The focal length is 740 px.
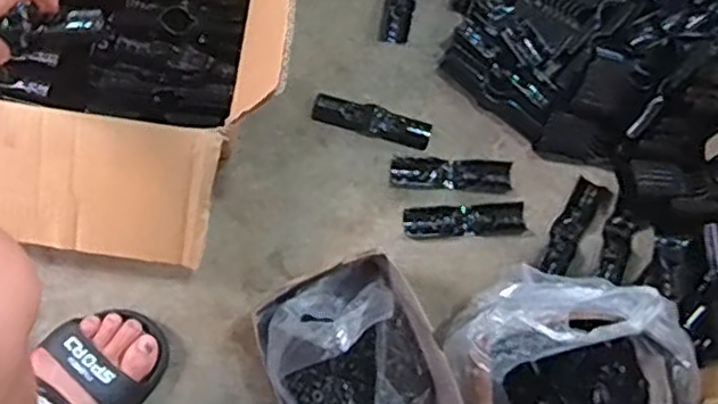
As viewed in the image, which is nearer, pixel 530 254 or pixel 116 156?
pixel 116 156

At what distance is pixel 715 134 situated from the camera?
2.587 feet

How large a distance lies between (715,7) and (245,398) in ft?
2.22

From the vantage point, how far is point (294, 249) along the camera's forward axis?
799 millimetres

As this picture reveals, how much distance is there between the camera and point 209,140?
0.67m

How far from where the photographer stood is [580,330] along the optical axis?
68.8 cm

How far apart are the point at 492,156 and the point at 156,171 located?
0.37 meters

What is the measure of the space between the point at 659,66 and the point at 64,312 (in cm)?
67.3

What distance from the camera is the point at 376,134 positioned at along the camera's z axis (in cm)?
81.1

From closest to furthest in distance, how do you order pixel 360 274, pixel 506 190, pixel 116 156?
pixel 116 156 → pixel 360 274 → pixel 506 190

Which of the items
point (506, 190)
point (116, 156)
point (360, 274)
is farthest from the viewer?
point (506, 190)

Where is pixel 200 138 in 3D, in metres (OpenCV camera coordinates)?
(-0.146, -0.058, 0.665)

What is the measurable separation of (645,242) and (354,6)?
1.335 ft

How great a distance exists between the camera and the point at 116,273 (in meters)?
0.77

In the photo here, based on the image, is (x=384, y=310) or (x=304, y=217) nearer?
(x=384, y=310)

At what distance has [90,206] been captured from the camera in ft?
2.23

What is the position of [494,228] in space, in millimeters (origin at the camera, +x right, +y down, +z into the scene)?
(143, 27, 822)

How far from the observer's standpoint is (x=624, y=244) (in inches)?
32.77

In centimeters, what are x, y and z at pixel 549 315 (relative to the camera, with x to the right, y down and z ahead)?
(16.9, 10.2, 70.6)

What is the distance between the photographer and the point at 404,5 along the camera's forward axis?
84.7cm

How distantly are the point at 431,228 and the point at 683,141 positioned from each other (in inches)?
10.46

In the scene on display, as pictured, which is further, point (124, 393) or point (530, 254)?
point (530, 254)

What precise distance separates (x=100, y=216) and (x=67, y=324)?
12.4cm
